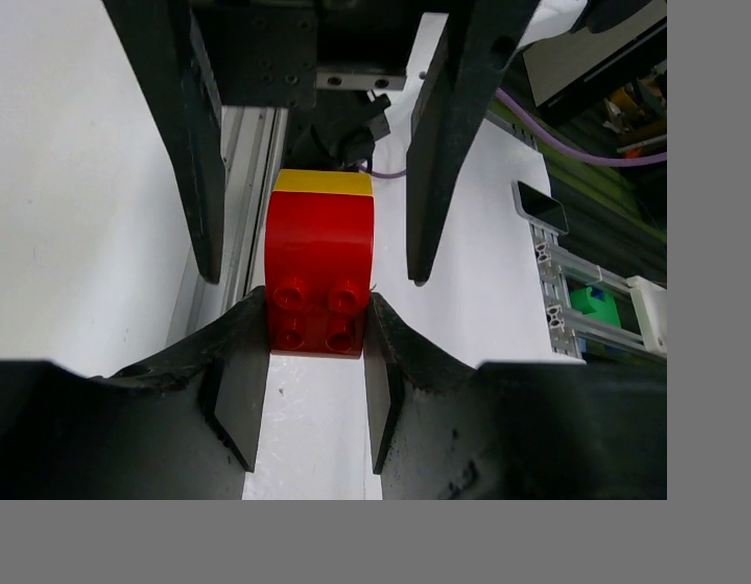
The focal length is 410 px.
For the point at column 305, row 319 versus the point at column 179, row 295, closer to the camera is the point at column 305, row 319.
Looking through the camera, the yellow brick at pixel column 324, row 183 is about 0.136 metres away.
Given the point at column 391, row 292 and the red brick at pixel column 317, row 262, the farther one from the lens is the point at column 391, row 292.
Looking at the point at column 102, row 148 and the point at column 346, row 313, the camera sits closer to the point at column 346, row 313.
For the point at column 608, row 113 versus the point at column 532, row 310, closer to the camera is the point at column 532, row 310.
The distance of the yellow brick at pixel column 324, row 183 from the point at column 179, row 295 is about 0.289 metres.
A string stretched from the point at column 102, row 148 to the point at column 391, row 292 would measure 0.357 metres.
